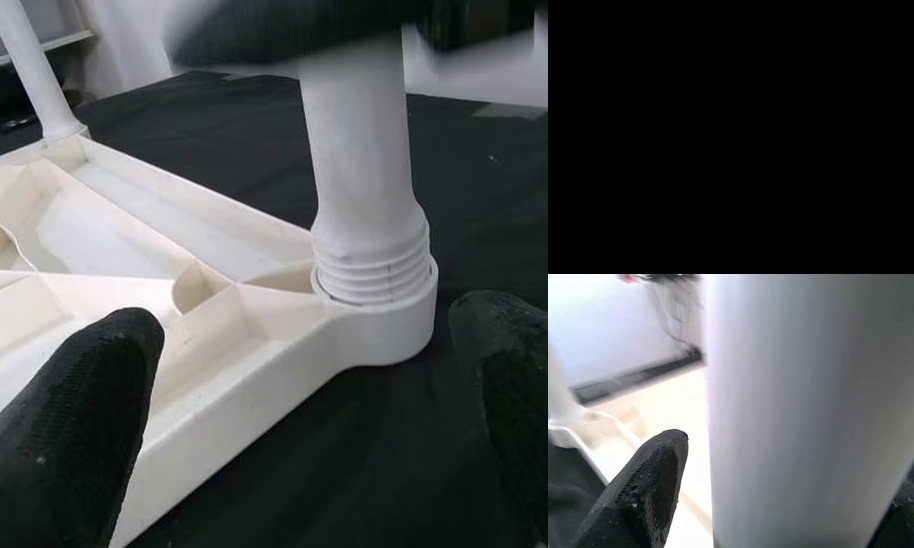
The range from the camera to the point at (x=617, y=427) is 13.2 in.
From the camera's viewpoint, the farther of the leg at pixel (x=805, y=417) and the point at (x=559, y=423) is the point at (x=559, y=423).
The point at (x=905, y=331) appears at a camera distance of 1.7 in.
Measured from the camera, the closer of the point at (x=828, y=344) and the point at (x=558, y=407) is the point at (x=828, y=344).
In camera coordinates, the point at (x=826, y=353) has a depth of 1.7 in.
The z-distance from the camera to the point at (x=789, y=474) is 2.2 in.
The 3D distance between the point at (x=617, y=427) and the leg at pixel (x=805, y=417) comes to 13.4 in.
